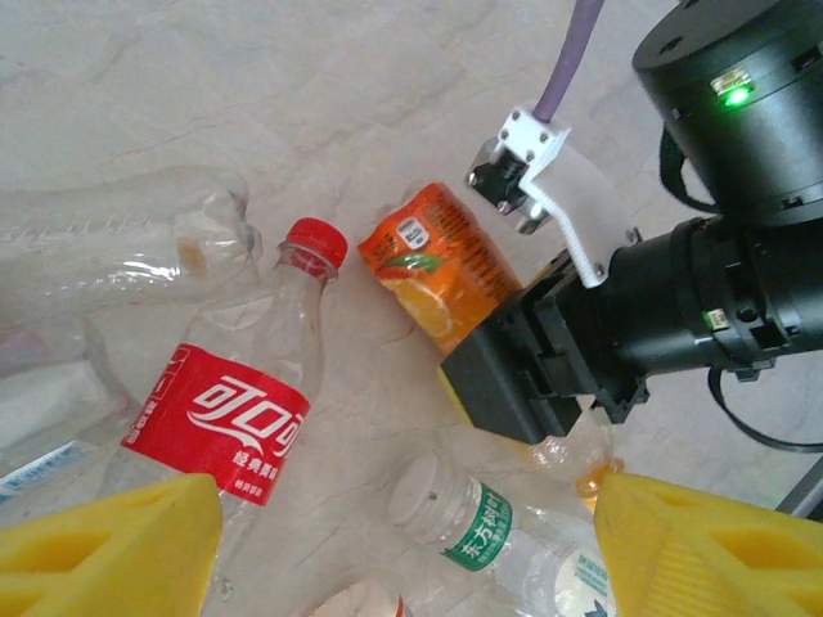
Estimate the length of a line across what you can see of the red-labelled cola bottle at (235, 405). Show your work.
Real size ≈ 5.8 cm
Endpoints: (163, 375), (298, 432)
Apparent size = √((298 − 163)² + (432 − 375)²) = 147 px
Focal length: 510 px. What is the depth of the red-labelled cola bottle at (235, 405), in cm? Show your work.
Depth = focal length × real size / apparent size = 510 × 5.8 / 147 = 20.1 cm
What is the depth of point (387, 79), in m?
0.342
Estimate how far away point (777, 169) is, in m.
0.134
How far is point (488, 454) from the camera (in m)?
0.295
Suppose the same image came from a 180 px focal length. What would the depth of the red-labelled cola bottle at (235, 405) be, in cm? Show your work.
Depth = focal length × real size / apparent size = 180 × 5.8 / 147 = 7.1 cm
